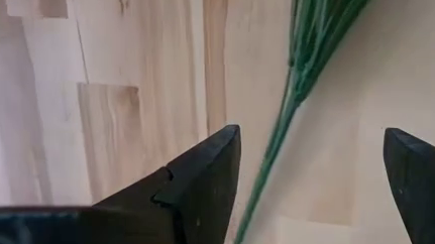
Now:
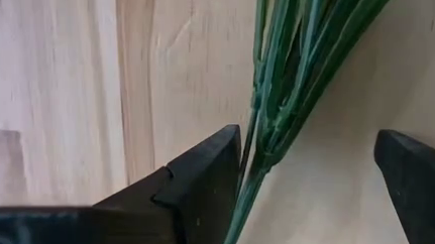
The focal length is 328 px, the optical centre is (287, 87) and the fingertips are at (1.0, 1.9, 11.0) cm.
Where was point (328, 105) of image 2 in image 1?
[337, 64]
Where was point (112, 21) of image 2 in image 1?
[200, 14]
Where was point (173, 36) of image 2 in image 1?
[238, 23]
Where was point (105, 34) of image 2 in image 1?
[197, 21]
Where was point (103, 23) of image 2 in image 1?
[194, 15]
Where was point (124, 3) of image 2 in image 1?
[208, 2]
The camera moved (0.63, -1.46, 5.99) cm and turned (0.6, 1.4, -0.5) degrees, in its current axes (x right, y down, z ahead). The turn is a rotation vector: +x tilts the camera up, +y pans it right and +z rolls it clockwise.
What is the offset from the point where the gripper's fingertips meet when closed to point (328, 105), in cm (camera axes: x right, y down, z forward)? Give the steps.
Same point in image 1: (337, 64)
Lens distortion: small
Without the rotation = (337, 64) rotated by (-0.6, -1.4, 0.5) degrees = (329, 68)
Parallax in y = 68 - 105 = -37 px
Pixels from centre = 68 - 87 = -19 px
Depth = (focal length * move down - pixels from centre * move ahead) / parallax = (328 * (-1.46) - (-19) * 5.99) / (-37) = (-478.88 - (-113.81)) / (-37) = -365.07 / (-37) = 9.9 cm
Right of the camera = (x - centre x) * depth / focal length = (328 - 287) * 9.9 / 328 = 1.2 cm
Down from the camera = (y - centre y) * depth / focal length = (105 - 87) * 9.9 / 328 = 0.5 cm
From the fingertips = (right, down, depth) - fingertips = (1.2, 0.5, 9.9) - (1.0, 1.9, 11.0) = (0.2, -1.4, -1.1) cm
Is that point where the fingertips would close? maybe
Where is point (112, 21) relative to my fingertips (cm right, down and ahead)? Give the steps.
Same point in image 1: (200, 14)
Lens distortion: small
Without the rotation = (200, 14) rotated by (-0.6, -1.4, 0.5) degrees = (192, 16)
Parallax in x = 192 - 112 = 80 px
Pixels from centre = 192 - 287 = -95 px
Depth = (focal length * move right - pixels from centre * move ahead) / parallax = (328 * 0.63 - (-95) * 5.99) / 80 = (206.64 - (-569.05)) / 80 = 775.69 / 80 = 9.7 cm
Right of the camera = (x - centre x) * depth / focal length = (112 - 287) * 9.7 / 328 = -5.2 cm
Down from the camera = (y - centre y) * depth / focal length = (21 - 87) * 9.7 / 328 = -2.0 cm
From the fingertips = (right, down, depth) - fingertips = (-5.2, -2.0, 9.7) - (1.0, 1.9, 11.0) = (-6.2, -3.9, -1.3) cm
Is that point where the fingertips would close? no
